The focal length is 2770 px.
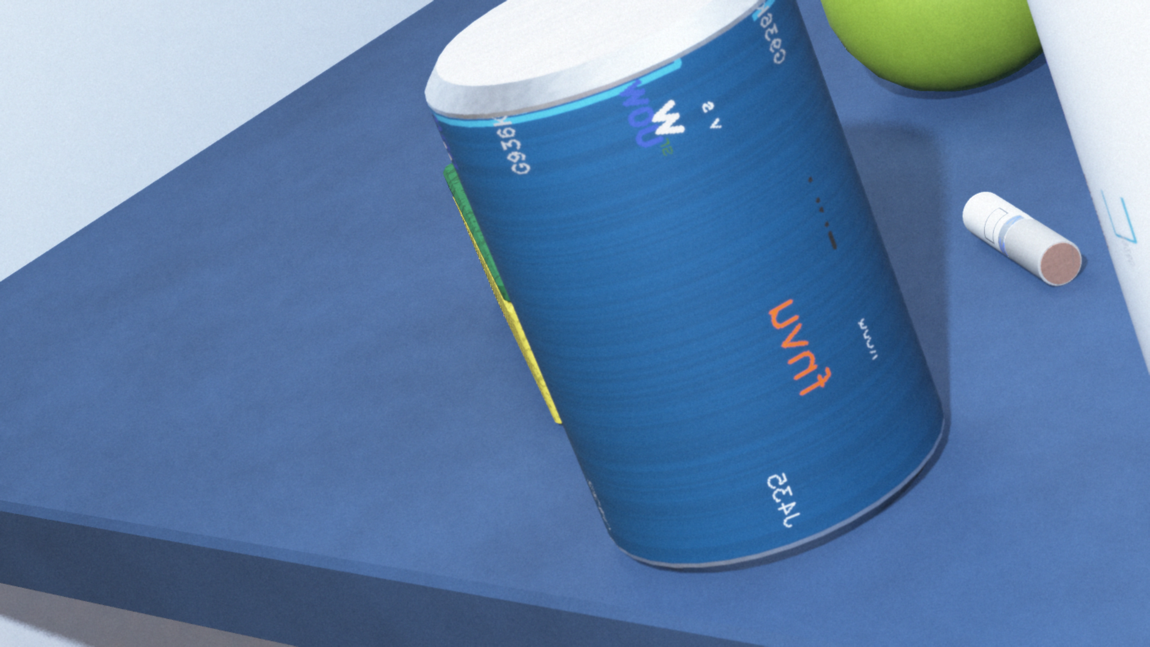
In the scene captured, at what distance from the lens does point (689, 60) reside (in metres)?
0.506

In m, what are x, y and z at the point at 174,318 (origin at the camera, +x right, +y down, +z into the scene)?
(-0.118, -0.002, 0.815)

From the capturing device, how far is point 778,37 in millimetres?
520

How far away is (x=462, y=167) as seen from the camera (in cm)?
53.3

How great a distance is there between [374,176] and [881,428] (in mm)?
353

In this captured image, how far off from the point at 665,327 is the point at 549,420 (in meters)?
0.130

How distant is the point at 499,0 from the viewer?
0.997m

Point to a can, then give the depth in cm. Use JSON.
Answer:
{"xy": [692, 269], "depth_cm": 51.9}

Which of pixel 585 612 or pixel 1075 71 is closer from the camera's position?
pixel 1075 71

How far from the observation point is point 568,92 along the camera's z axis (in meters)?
0.506

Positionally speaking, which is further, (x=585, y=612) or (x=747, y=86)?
(x=585, y=612)

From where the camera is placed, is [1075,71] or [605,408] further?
[605,408]

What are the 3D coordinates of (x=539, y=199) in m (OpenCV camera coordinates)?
(-0.007, -0.023, 0.519)

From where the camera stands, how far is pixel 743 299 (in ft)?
1.714

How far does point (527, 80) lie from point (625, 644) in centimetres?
12.1

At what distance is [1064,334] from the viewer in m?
0.590

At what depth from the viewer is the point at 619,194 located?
1.683ft
